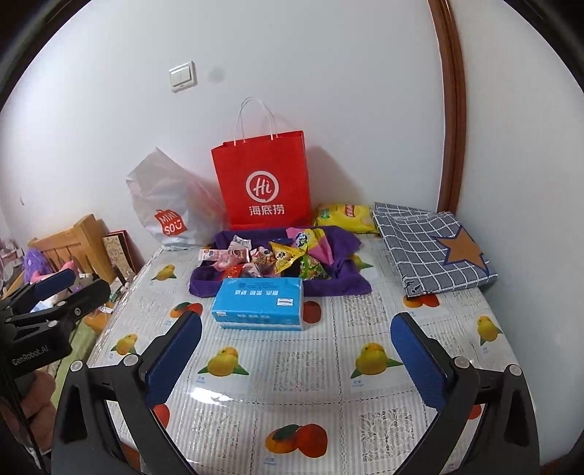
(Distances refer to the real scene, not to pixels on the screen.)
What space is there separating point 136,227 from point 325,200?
77.2 cm

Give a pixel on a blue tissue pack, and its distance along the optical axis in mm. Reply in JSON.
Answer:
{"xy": [259, 301], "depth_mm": 363}

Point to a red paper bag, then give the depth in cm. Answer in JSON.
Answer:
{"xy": [263, 179], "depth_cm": 52.5}

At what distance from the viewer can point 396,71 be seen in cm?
43.6

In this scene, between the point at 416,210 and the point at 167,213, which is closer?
the point at 167,213

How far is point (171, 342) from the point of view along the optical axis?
77 millimetres

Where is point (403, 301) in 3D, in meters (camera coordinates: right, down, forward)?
(0.207, 0.102, 0.394)

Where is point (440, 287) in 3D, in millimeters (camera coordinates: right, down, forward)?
(289, 78, 380)

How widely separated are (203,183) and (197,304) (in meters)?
0.404

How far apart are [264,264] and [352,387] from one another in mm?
289

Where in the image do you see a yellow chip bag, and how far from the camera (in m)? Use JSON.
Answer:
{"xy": [345, 217], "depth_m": 0.600}

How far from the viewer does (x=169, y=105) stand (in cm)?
50.8

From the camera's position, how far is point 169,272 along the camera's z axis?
541 millimetres

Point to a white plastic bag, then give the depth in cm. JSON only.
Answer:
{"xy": [164, 205], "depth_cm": 50.8}

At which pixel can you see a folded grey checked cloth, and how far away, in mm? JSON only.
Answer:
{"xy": [434, 249], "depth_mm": 485}

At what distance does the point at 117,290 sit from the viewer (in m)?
0.744

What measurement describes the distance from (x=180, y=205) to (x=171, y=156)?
0.757 feet

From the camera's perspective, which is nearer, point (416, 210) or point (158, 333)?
point (158, 333)

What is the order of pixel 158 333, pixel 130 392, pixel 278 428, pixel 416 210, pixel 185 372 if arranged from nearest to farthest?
pixel 130 392 < pixel 278 428 < pixel 185 372 < pixel 158 333 < pixel 416 210

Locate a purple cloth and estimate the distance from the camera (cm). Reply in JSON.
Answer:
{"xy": [347, 252], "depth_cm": 50.4}

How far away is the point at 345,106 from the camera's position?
1.700 ft

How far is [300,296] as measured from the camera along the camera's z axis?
14.68 inches

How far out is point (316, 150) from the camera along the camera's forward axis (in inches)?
23.51
